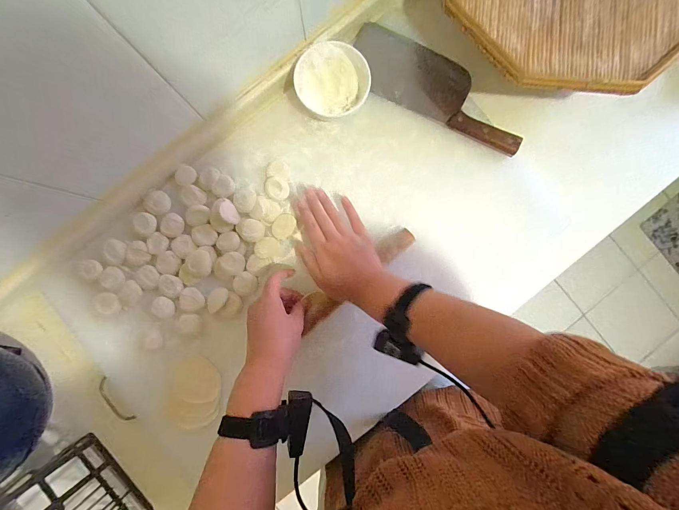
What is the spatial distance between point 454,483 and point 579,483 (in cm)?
8.1

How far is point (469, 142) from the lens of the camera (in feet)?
1.654

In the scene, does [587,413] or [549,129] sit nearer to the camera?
[587,413]

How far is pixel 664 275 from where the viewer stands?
1.287 meters

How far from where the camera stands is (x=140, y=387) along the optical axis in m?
0.512

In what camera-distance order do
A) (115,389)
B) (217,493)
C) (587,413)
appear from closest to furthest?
1. (587,413)
2. (217,493)
3. (115,389)

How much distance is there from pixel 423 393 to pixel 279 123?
53.9cm

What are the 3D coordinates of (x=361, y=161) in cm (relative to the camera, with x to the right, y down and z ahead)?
(3.6, -15.5, 51.5)

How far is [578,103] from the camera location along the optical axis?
512mm

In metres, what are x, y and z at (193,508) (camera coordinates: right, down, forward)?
(-0.150, 0.259, 0.319)

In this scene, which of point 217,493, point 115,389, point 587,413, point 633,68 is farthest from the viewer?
point 115,389

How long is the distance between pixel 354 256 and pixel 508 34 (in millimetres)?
378

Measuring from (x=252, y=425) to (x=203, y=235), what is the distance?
0.307 m

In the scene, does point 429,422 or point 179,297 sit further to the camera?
point 179,297

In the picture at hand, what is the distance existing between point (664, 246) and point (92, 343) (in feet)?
6.392

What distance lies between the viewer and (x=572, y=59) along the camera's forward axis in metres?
0.433

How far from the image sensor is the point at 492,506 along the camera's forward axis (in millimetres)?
198

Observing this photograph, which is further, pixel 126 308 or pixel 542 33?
pixel 126 308

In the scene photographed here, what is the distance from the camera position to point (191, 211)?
51.4 cm

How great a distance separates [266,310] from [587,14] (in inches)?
24.06

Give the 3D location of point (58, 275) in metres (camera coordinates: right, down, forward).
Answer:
(-0.465, 0.034, 0.515)

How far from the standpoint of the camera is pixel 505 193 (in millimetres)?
529

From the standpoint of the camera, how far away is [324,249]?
45.5 cm
